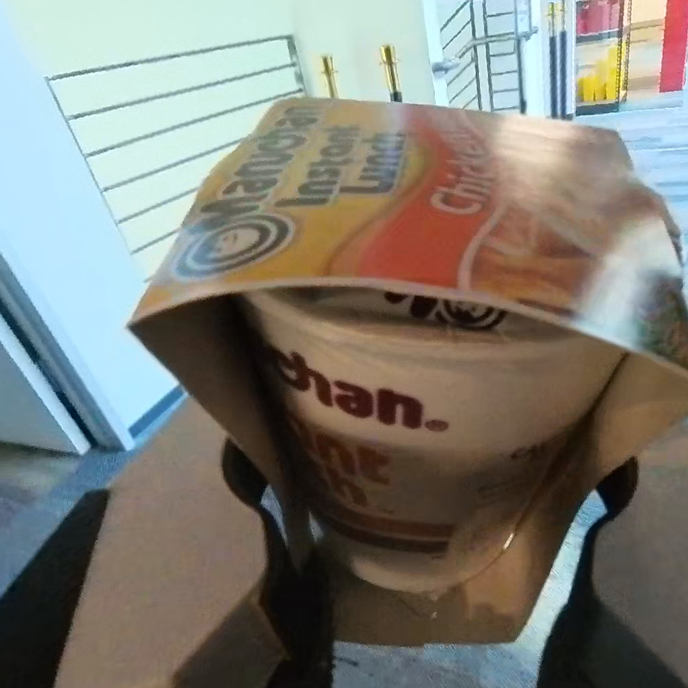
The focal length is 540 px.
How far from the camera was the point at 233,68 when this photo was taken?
2.597m

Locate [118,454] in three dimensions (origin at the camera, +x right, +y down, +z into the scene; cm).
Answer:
(-75.8, 40.7, 201.3)

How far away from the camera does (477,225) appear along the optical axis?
0.252 ft

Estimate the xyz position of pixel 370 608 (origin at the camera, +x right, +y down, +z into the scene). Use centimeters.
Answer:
(0.8, 7.1, 13.7)

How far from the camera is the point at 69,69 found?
6.731 ft

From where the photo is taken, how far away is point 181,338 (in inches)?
3.24

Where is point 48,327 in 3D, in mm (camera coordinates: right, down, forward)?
(-866, -25, 1836)

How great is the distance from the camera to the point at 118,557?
79 millimetres

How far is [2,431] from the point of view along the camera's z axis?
7.400 feet

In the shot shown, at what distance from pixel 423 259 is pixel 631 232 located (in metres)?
0.036

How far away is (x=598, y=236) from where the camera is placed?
77 mm

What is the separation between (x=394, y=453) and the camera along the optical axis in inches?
3.56

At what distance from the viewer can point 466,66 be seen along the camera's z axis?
377.4 cm
